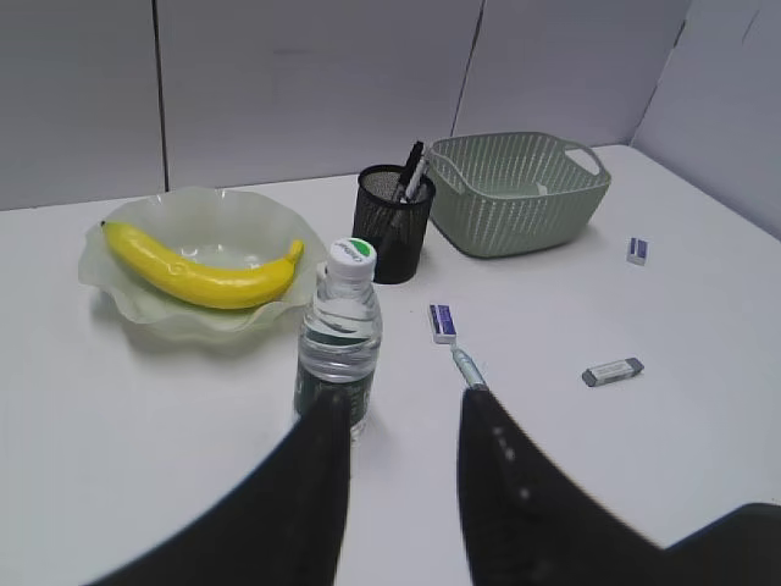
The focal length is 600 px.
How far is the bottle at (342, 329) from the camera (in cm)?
42.0
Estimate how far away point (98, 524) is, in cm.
38.7
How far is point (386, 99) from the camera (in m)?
0.792
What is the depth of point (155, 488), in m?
0.414
